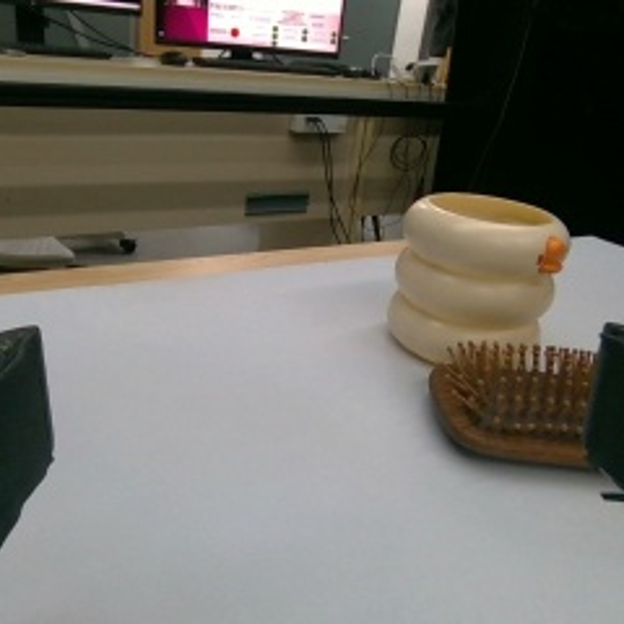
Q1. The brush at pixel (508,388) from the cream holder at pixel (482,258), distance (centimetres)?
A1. 7.7 centimetres

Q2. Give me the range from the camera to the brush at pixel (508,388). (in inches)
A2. 12.0 inches

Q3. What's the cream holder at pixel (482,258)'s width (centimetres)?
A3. 9.6 centimetres

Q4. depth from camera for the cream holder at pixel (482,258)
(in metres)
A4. 0.330 metres

